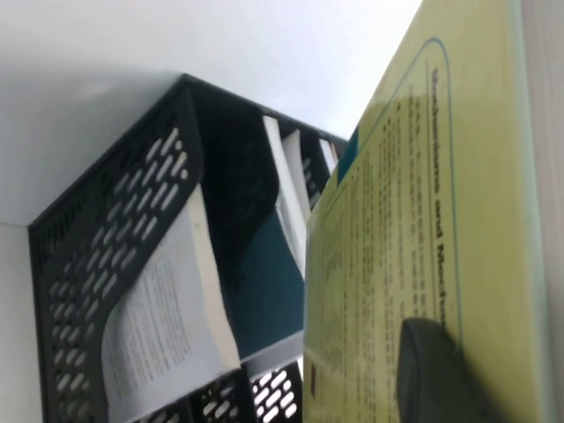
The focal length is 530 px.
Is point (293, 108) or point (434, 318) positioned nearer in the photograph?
point (434, 318)

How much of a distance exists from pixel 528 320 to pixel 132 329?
37.5 centimetres

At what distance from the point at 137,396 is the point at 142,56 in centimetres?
25.1

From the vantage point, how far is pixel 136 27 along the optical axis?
362mm

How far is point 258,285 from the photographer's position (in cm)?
43.9

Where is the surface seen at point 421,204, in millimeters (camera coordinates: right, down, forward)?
(31, -3, 114)

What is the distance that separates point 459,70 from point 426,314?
0.158 ft

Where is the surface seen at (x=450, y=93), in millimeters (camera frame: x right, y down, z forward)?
(33, -24, 103)

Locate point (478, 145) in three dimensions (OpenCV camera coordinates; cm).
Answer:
(3.3, -1.2, 9.0)

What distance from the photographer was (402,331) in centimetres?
10.8

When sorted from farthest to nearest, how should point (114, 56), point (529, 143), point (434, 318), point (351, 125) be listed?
point (351, 125), point (114, 56), point (434, 318), point (529, 143)

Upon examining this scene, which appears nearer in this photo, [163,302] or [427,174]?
[427,174]

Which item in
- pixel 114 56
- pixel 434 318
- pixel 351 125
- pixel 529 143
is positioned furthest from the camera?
pixel 351 125

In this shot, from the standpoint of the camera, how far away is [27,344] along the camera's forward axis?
1.688 ft

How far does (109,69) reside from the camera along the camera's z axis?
1.278 feet

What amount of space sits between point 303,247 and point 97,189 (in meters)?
0.193

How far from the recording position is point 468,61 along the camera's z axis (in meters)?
0.097

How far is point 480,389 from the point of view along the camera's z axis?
0.085 meters

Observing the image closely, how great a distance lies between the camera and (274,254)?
43.1 cm

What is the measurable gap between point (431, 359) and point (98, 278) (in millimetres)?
401

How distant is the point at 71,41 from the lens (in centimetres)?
35.8

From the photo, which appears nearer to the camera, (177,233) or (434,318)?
(434,318)

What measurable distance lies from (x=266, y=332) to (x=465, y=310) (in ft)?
1.135
